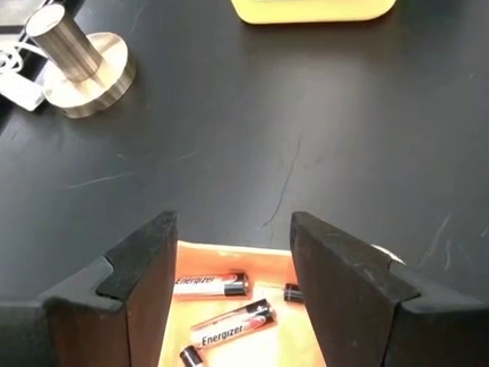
The remaining forward travel before the fingers are even with the yellow tray near (360, 6) is 0.272 m.
The remaining forward travel before the fingers are even with the orange tray near (280, 346) is 0.078 m.
The remaining forward travel before the fingers are even with the dark battery near (290, 297) is 0.093 m.
With respect to the fingers, the yellow tray near (360, 6) is located on the right.
